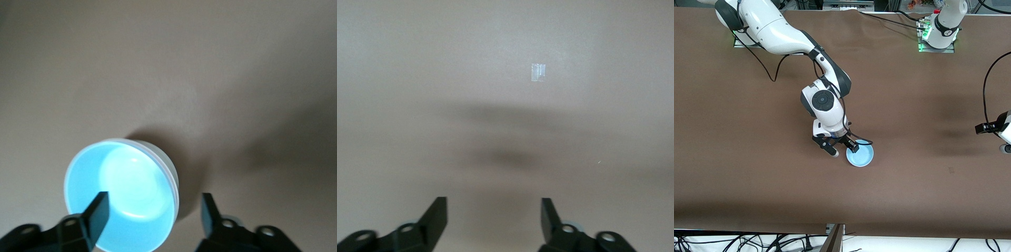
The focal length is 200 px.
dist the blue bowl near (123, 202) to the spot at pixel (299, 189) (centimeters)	19.3
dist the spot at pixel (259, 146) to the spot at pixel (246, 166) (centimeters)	2.5
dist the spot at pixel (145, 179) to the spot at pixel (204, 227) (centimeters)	11.3
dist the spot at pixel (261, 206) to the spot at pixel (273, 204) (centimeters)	1.2
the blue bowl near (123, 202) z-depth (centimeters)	24.3
